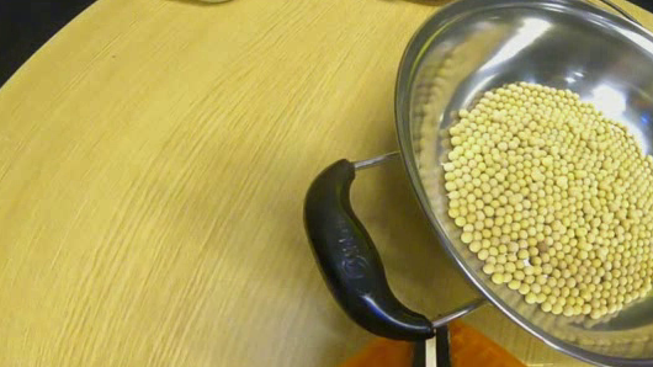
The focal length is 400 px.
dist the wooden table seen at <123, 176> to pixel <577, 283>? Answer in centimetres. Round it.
28 centimetres.
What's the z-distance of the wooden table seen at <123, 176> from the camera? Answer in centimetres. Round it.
23 centimetres.
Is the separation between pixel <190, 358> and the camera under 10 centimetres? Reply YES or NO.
NO.
